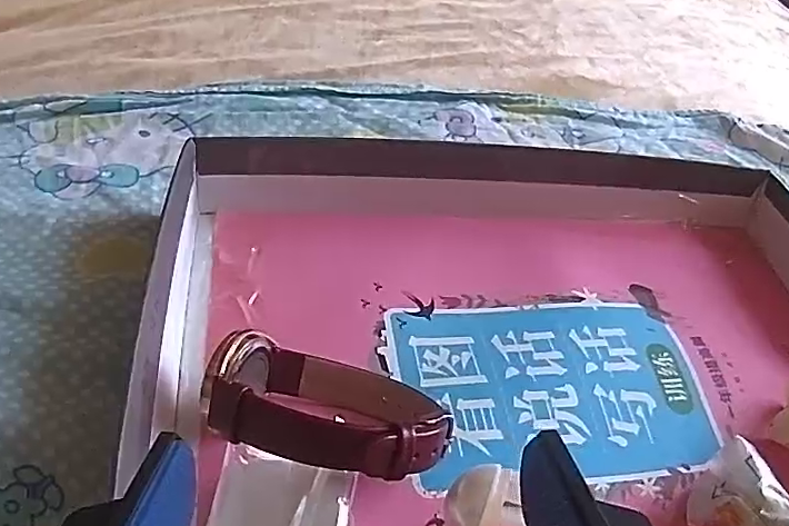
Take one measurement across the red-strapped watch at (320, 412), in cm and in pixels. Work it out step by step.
Real size: about 7.2 cm
Opposite edges: (205, 373), (443, 454)
Size in pixels = sqrt((443 - 205)^2 + (454 - 373)^2) = 251 px
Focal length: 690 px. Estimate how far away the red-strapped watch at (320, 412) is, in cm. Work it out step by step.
Depth = focal length * real size / size in pixels = 690 * 7.2 / 251 = 19.8 cm
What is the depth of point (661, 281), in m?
0.296
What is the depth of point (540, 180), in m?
0.310
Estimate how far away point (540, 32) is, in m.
0.524
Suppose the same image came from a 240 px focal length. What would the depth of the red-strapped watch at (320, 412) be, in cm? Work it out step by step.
Depth = focal length * real size / size in pixels = 240 * 7.2 / 251 = 6.9 cm
